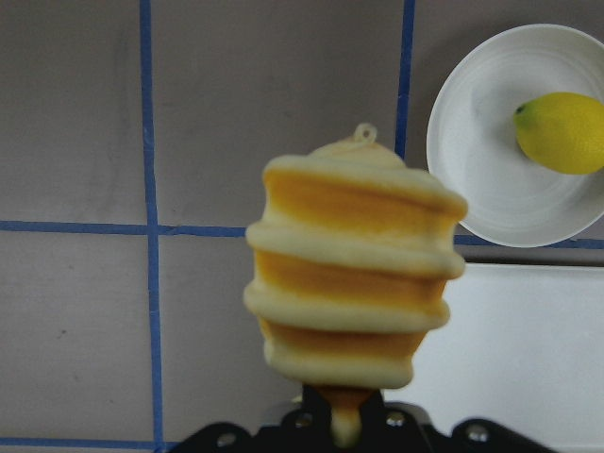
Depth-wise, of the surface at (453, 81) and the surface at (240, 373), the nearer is the surface at (453, 81).
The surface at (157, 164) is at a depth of forty-two centimetres.
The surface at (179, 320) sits forty-five centimetres from the camera.
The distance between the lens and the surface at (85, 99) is forty-one centimetres.
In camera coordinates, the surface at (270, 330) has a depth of thirteen centimetres.
